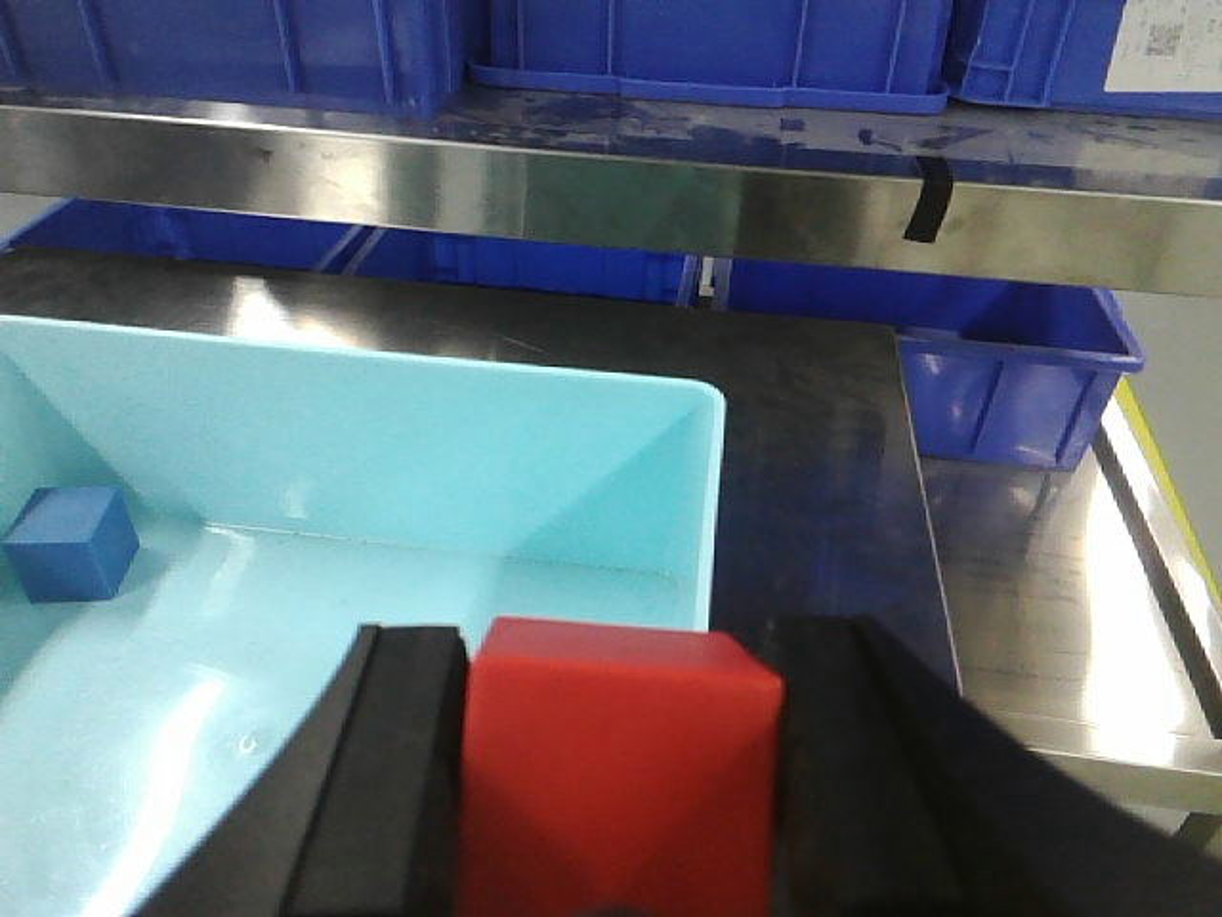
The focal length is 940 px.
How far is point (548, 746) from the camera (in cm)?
9.4
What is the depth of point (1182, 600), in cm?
97.2
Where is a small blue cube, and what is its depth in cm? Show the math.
Location: (69, 545)
Opposite edges: (70, 488), (70, 600)
Size in the image = 600 - 488 = 112 px
Physical size: about 4.8 cm
Depth = focal length * physical size / size in the image = 940 * 4.8 / 112 = 40.3 cm
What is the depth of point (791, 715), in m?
0.091
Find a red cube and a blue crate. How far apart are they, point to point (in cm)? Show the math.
Red cube: pixel (621, 744), depth: about 9.4 cm
Blue crate: pixel (867, 56), depth: about 68.4 cm
Difference in the image plane: about 35.1 cm
Depth difference = 68.4 - 9.4 = 59.0 cm
Straight-line distance = sqrt(difference in the image plane^2 + depth difference^2) = sqrt(35.1^2 + 59.0^2) = 68.7 cm
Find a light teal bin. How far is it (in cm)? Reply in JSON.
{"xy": [316, 491], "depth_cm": 42.7}
